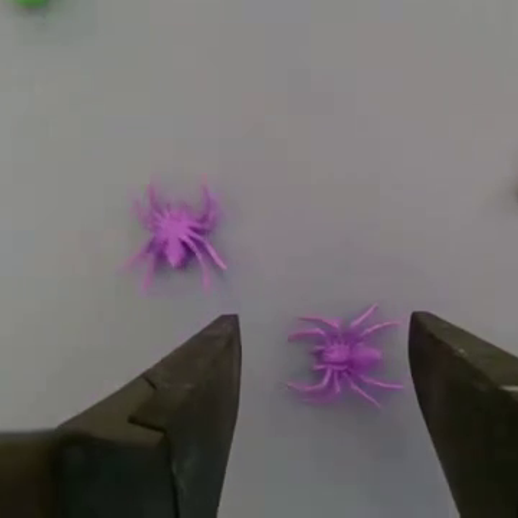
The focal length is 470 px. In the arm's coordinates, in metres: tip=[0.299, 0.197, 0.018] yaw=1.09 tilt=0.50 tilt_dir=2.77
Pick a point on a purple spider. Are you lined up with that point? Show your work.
Purple spider: pixel (341, 354)
Spot straight below the gripper: (329, 337)
Gap right in the picture ≈ 0.002 m
Gap up in the picture ≈ -0.004 m
Picture right, in the arm's axes = (cos(yaw), sin(yaw)) = (cos(1.09), sin(1.09)) = (0.462, 0.887)
Picture up, in the arm's axes = (-sin(yaw), cos(yaw)) = (-0.887, 0.462)
Move = gap right × picture right + gap up × picture up = 0.002 × (0.462, 0.887) + (-0.004) × (-0.887, 0.462) = (0.004, 0.000) m
New position = tip + move = (0.299, 0.197) + (0.004, 0.000) = (0.303, 0.197) m
Length of the move = √(0.004² + 0.000²) = 0.004 m
Lined up (within 0.02 m)? 0.004 < 0.02, so yes
